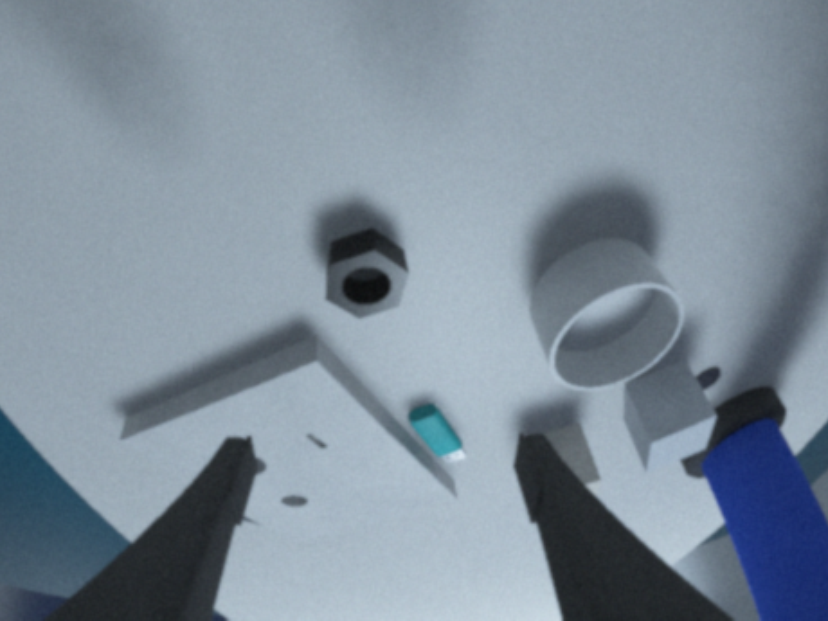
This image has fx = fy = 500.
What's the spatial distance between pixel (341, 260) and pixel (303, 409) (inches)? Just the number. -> 3.1
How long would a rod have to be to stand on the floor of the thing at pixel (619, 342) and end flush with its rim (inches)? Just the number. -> 0.8
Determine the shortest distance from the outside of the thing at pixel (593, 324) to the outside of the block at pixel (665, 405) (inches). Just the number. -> 1.9
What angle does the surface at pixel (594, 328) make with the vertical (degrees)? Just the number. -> 90
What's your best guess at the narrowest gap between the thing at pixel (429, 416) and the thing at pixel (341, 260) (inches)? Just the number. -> 3.0
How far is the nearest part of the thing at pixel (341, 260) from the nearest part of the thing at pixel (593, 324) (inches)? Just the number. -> 2.2
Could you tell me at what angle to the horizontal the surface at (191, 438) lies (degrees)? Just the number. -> 0
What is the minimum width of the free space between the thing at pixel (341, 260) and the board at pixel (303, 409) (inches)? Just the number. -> 1.0
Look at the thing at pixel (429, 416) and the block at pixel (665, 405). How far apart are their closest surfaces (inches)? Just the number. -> 3.6
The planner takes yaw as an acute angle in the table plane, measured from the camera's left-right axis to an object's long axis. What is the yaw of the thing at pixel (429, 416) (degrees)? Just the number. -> 67
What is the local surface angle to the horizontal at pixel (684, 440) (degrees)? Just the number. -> 1
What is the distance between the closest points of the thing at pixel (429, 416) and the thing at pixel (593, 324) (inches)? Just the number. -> 2.4
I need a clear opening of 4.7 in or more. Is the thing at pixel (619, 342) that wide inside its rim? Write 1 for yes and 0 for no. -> 0
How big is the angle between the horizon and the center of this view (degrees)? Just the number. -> 46
